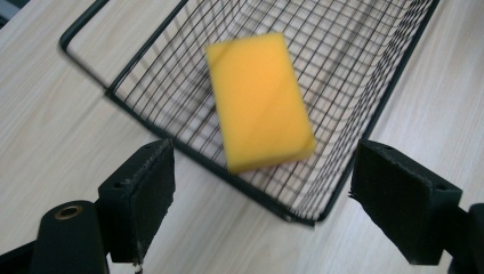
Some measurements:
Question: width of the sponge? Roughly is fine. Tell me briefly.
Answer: 7 centimeters wide.

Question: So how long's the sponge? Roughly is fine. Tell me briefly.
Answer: around 11 centimeters

